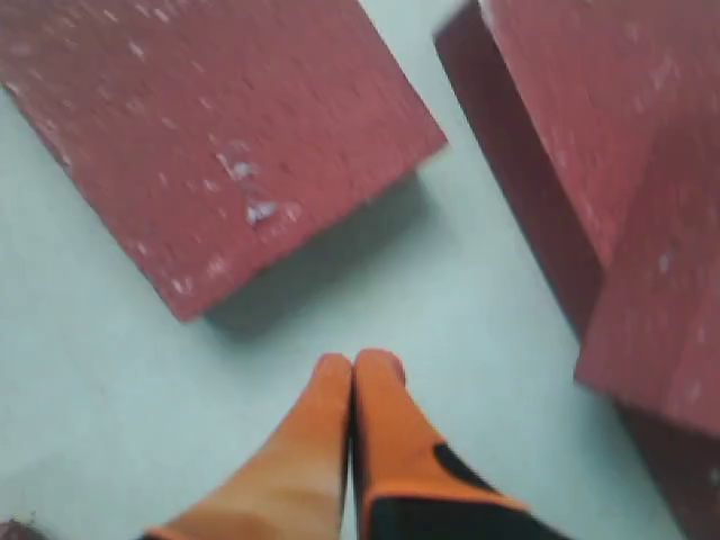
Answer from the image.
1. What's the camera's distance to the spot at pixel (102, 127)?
185 millimeters
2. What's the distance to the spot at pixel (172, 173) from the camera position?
188 millimeters
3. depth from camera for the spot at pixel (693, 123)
216 millimeters
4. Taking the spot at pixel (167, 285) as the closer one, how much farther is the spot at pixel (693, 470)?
42 millimeters
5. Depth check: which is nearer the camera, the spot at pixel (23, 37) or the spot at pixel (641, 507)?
the spot at pixel (23, 37)
